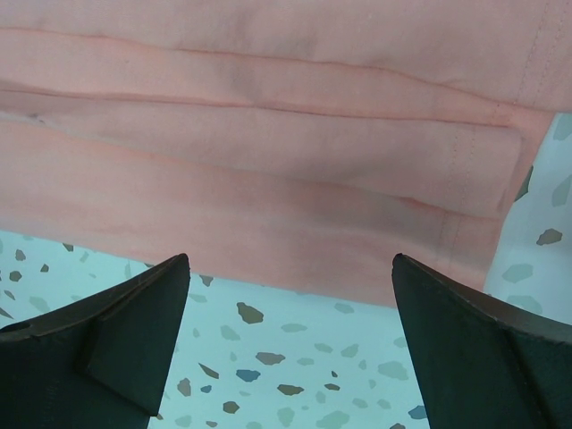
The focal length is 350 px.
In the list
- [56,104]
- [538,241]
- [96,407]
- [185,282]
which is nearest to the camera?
[96,407]

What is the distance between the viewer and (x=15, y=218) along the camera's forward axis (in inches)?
9.39

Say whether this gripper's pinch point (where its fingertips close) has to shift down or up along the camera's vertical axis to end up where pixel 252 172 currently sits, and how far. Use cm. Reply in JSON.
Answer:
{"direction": "up", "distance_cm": 4.4}

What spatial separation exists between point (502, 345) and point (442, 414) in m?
0.042

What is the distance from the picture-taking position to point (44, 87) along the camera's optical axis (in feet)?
0.637

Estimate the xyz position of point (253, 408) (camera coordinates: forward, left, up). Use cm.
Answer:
(26.8, 3.1, -14.5)

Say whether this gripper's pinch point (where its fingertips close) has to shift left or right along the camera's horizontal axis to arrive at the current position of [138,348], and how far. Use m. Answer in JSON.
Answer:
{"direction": "left", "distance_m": 0.043}

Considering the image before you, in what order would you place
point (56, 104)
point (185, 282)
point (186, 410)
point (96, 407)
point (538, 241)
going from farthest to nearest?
1. point (186, 410)
2. point (56, 104)
3. point (538, 241)
4. point (185, 282)
5. point (96, 407)

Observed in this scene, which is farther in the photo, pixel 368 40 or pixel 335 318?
pixel 335 318

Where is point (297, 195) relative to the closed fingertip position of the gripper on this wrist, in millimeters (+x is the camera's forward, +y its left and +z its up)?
(40, -4, 31)

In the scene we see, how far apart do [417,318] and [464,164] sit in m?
0.085

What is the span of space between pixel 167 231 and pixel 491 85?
18.8 centimetres

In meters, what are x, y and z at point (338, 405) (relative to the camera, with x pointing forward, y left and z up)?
(0.248, -0.032, -0.131)

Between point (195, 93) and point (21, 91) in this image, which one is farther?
point (21, 91)

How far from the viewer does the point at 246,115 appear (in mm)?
177

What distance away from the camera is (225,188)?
0.196 meters

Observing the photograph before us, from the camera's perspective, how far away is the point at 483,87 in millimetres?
151

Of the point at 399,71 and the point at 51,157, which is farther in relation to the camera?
the point at 51,157

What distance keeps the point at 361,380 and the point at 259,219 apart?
13.0cm

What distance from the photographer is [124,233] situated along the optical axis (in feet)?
0.735

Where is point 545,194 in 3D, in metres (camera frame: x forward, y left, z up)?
(0.163, -0.119, 0.012)

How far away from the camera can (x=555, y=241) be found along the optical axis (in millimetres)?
171

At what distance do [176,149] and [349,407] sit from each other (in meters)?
0.207

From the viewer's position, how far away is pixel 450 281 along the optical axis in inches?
4.26

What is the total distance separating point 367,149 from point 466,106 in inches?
1.84

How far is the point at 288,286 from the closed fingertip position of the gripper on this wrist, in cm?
6.9

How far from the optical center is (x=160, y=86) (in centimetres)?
18.0
